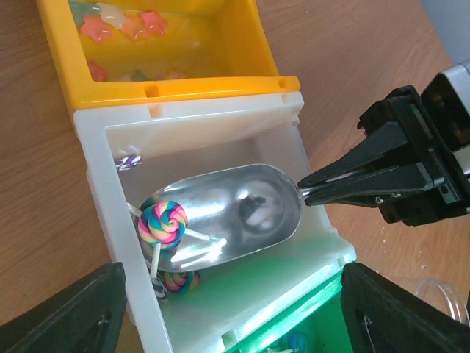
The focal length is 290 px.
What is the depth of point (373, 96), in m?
0.406
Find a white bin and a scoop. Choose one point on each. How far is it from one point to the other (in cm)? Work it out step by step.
White bin: pixel (185, 139), depth ≈ 19.0 cm
Scoop: pixel (247, 206), depth ≈ 19.1 cm
Gap across the image ≈ 6.0 cm
Depth gap = 19.1 - 19.0 = 0.1 cm
Total distance = sqrt(gap across the image^2 + depth gap^2) = sqrt(6.0^2 + 0.1^2) = 6.0 cm
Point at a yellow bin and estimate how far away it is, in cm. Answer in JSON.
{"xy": [213, 43], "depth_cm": 26.3}
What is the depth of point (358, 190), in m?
0.199
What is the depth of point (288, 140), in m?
0.239
